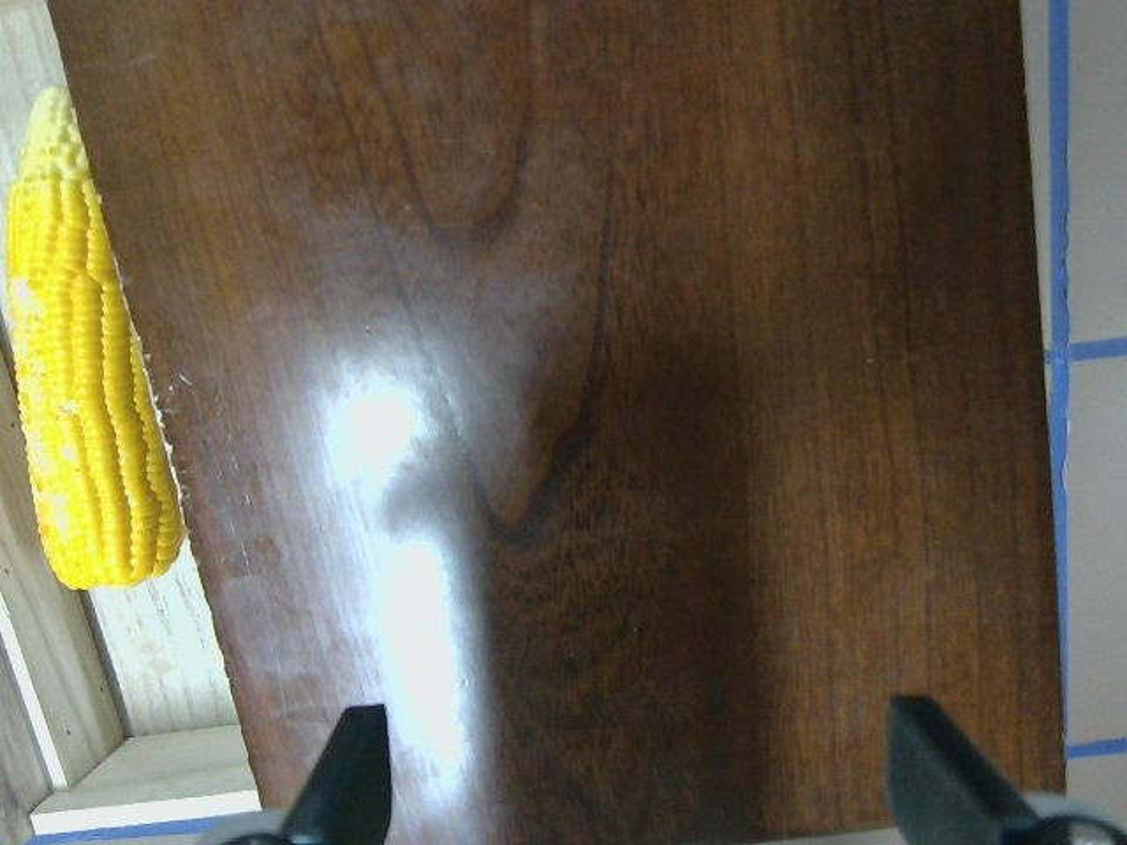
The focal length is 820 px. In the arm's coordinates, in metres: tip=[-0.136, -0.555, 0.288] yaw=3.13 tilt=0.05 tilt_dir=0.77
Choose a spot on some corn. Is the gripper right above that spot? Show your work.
Corn: at (103, 484)
Going straight down, the gripper lands at: (620, 573)
Offset right in the picture ~ -0.186 m
Offset up in the picture ~ 0.021 m
Picture right, in the arm's axes = (cos(yaw), sin(yaw)) = (cos(3.13), sin(3.13)) = (-1.000, 0.012)
Picture up, in the arm's axes = (-sin(yaw), cos(yaw)) = (-0.012, -1.000)
Move = offset right * picture right + offset up * picture up = -0.186 * (-1.000, 0.012) + 0.021 * (-0.012, -1.000) = (0.186, -0.023) m
Target = tip + move = (-0.136, -0.555) + (0.186, -0.023) = (0.050, -0.578) m
Length of the move = sqrt(0.186**2 + (-0.023)**2) = 0.187 m
Lined up (within 0.02 m)? 0.187 >= 0.02, so no
